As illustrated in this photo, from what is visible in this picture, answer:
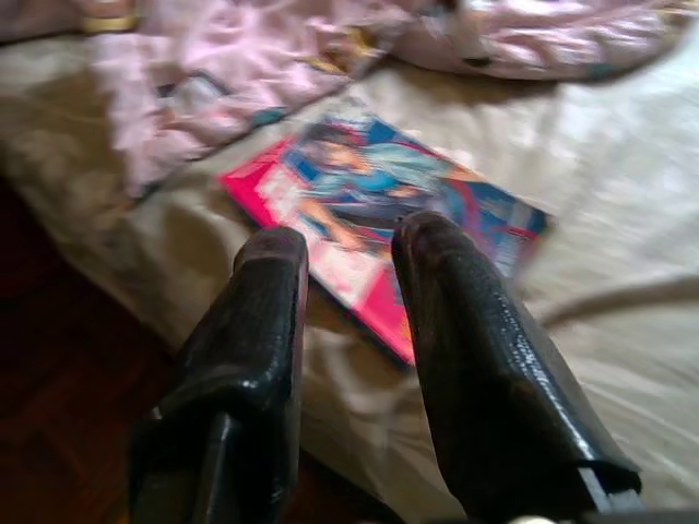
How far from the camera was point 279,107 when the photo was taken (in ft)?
1.317

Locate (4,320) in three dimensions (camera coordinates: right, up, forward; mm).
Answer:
(-659, -117, 836)

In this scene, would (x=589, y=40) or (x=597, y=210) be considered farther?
(x=589, y=40)

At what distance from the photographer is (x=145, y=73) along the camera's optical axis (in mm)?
406

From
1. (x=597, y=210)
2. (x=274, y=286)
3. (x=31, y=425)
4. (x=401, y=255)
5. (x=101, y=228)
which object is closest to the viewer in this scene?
(x=274, y=286)

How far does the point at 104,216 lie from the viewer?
387 millimetres

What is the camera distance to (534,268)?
31.5cm

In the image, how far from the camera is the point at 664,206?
346 mm

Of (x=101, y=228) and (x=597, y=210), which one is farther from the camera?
(x=101, y=228)

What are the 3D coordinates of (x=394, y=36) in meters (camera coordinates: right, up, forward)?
(0.047, 0.224, 0.436)

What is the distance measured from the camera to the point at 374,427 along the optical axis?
27.1 cm

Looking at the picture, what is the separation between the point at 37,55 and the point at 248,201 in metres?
0.342

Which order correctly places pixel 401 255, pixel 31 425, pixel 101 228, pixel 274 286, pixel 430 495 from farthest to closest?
pixel 31 425 → pixel 101 228 → pixel 430 495 → pixel 401 255 → pixel 274 286

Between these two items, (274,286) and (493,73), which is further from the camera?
(493,73)

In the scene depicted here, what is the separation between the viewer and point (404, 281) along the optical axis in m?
0.095

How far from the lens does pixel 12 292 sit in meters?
0.823

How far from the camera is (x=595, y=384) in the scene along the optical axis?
26.8 cm

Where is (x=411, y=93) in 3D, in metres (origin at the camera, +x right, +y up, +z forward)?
(0.063, 0.167, 0.438)

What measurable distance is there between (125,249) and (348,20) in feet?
1.056

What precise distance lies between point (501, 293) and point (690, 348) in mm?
296

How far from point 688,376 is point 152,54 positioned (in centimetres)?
50.2

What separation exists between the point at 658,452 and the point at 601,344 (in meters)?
0.066

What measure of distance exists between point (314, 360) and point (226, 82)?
0.912ft
